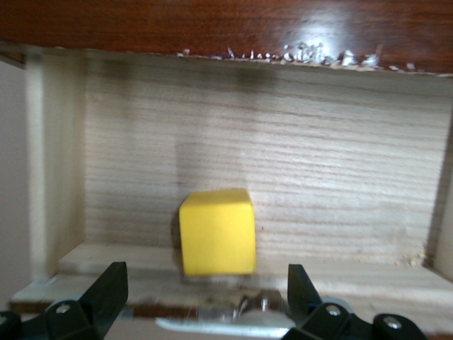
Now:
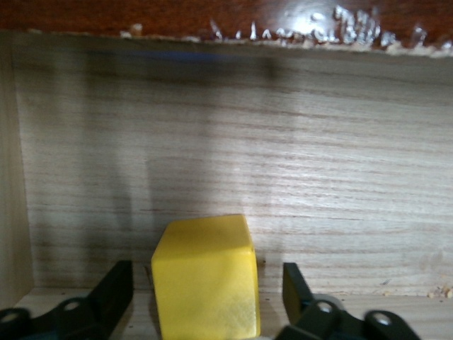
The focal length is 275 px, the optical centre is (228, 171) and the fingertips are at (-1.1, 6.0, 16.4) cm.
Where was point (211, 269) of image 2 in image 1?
[221, 217]
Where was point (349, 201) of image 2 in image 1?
[330, 182]
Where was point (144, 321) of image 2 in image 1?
[169, 264]
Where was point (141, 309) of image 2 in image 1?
[166, 257]
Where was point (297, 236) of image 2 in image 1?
[289, 208]
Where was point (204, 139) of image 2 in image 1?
[219, 130]
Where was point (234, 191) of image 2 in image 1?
[240, 171]
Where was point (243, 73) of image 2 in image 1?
[249, 81]
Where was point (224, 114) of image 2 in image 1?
[235, 112]
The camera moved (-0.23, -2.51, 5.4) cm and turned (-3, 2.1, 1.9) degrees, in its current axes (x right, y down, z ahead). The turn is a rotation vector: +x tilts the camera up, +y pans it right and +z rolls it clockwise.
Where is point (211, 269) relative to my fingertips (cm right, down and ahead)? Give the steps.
Same point in image 1: (221, 217)
Lens distortion: small
Corrected for the turn = (221, 217) rotated by (3, -2.1, -1.9) degrees = (212, 203)
Disparity in y = 203 − 269 = -66 px
Pixels from centre = 203 − 171 = 32 px
Depth = (focal length × move down − pixels from centre × move ahead) ÷ disparity = (275 × (-2.51) − 32 × 5.4) ÷ (-66) = (-690.25 − 172.8) ÷ (-66) = -863.05 ÷ (-66) = 13.1 cm
Right of the camera = (x − centre x) × depth ÷ focal length = (211 − 228) × 13.1 ÷ 275 = -0.8 cm
Down from the camera = (y − centre y) × depth ÷ focal length = (269 − 171) × 13.1 ÷ 275 = 4.7 cm
Offset = (right, down, depth) − fingertips = (-0.8, 4.7, 13.1) − (-1.1, 6.0, 16.4) = (0.3, -1.3, -3.3) cm
Is that point where the fingertips would close? maybe
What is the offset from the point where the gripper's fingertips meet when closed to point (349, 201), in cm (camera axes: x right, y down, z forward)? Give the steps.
Same point in image 1: (330, 182)
Lens distortion: small
Corrected for the turn = (330, 182) rotated by (3, -2.1, -1.9) degrees = (319, 164)
Disparity in y = 164 − 201 = -37 px
Pixels from centre = 164 − 171 = -7 px
Depth = (focal length × move down − pixels from centre × move ahead) ÷ disparity = (275 × (-2.51) − (-7) × 5.4) ÷ (-37) = (-690.25 − (-37.8)) ÷ (-37) = -652.45 ÷ (-37) = 17.6 cm
Right of the camera = (x − centre x) × depth ÷ focal length = (349 − 228) × 17.6 ÷ 275 = 7.7 cm
Down from the camera = (y − centre y) × depth ÷ focal length = (201 − 171) × 17.6 ÷ 275 = 1.9 cm
Offset = (right, down, depth) − fingertips = (7.7, 1.9, 17.6) − (-1.1, 6.0, 16.4) = (8.8, -4.1, 1.2) cm
Is that point where the fingertips would close? no
